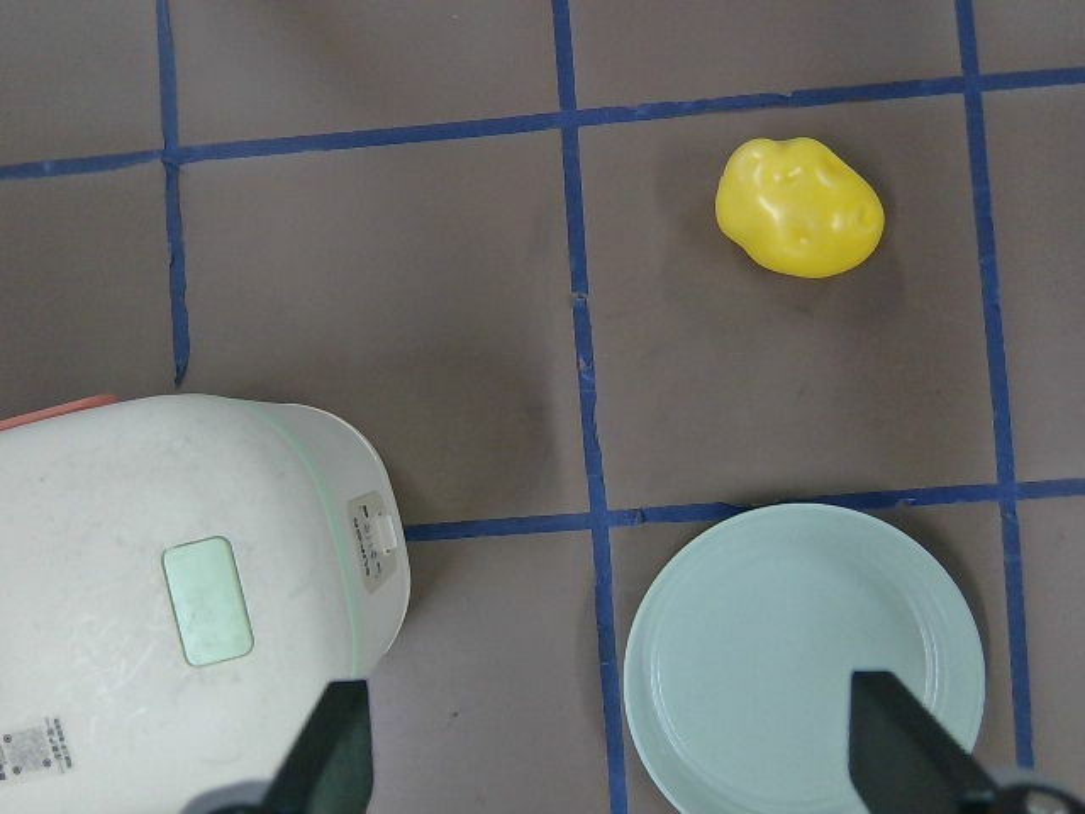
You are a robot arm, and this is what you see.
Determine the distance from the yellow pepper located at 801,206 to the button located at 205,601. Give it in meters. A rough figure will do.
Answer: 0.34 meters
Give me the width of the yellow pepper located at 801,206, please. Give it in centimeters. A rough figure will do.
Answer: 9 centimeters
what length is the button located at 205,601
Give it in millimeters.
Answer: 45 millimeters
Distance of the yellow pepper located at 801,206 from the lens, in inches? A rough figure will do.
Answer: 16 inches
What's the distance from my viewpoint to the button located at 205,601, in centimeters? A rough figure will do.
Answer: 29 centimeters
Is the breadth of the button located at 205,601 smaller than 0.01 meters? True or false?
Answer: False
